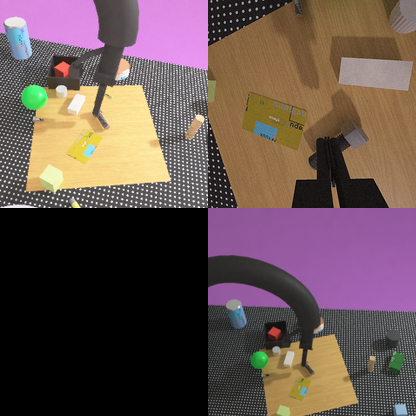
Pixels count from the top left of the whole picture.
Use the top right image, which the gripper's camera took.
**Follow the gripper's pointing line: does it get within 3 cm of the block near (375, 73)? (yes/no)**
no

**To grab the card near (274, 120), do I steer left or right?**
The answer is left.

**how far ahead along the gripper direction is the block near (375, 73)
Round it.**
Looks like 2 cm.

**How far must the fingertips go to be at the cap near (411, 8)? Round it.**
Something like 13 cm.

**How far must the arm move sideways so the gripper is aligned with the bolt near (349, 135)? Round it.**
Probably 2 cm to the right.

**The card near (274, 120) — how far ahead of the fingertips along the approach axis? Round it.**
5 cm along the approach axis.

